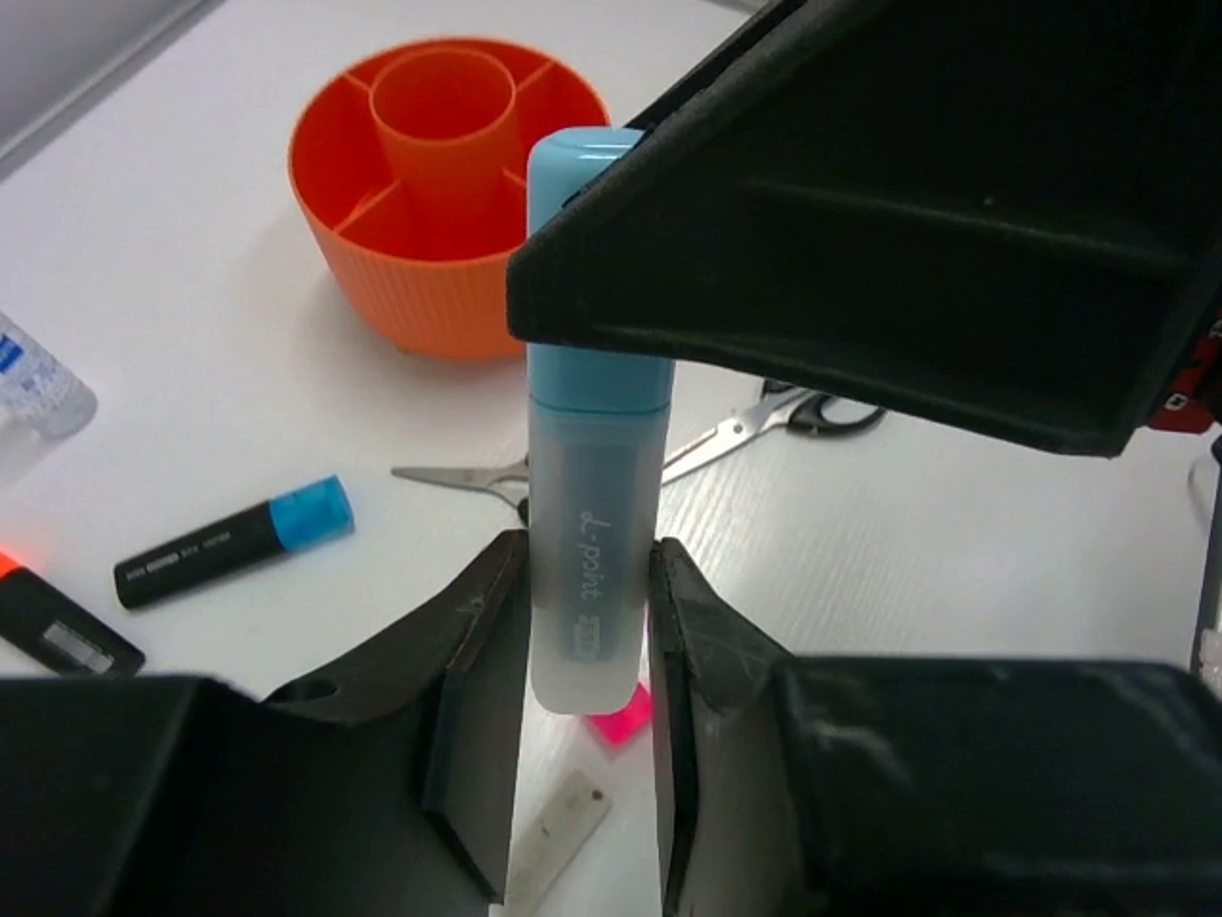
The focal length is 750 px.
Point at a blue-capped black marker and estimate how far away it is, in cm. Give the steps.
Pixel: (308, 516)
Edge pixels: (117, 588), (348, 501)
Apparent span = sqrt((348 - 117)**2 + (588 - 501)**2) = 247 px
True span ~ 10.5 cm
Distance from the camera = focal length * true span / apparent span = 750 * 10.5 / 247 = 31.9 cm
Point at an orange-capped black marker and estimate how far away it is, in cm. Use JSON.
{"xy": [44, 621], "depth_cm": 31.6}
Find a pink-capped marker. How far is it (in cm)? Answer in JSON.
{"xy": [613, 730], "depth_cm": 30.9}
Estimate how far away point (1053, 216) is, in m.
0.08
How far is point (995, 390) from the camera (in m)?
0.09
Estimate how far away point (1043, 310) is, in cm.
8.3
